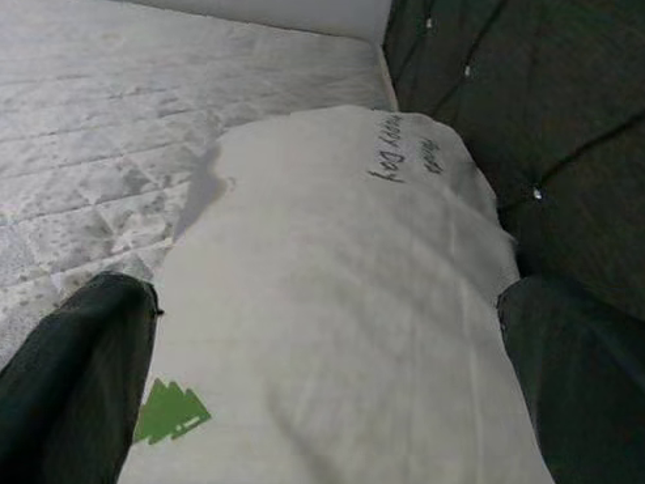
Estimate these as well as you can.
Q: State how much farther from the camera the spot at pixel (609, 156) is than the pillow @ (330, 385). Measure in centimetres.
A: The depth gap between the pillow @ (330, 385) and the farther spot at pixel (609, 156) is 9.0cm.
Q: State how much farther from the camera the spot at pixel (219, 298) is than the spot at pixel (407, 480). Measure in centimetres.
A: The depth gap between the spot at pixel (407, 480) and the farther spot at pixel (219, 298) is 9.3cm.
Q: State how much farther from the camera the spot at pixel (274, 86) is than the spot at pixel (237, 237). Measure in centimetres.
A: The depth gap between the spot at pixel (237, 237) and the farther spot at pixel (274, 86) is 64.5cm.
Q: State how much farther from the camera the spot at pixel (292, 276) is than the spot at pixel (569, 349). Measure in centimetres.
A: The depth gap between the spot at pixel (569, 349) and the farther spot at pixel (292, 276) is 27.4cm.
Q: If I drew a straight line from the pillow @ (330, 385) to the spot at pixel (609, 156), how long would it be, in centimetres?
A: The Euclidean distance from the pillow @ (330, 385) to the spot at pixel (609, 156) measures 25.7cm.
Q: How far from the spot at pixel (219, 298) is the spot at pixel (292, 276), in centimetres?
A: distance from the spot at pixel (292, 276) to the spot at pixel (219, 298) is roughly 5.2cm
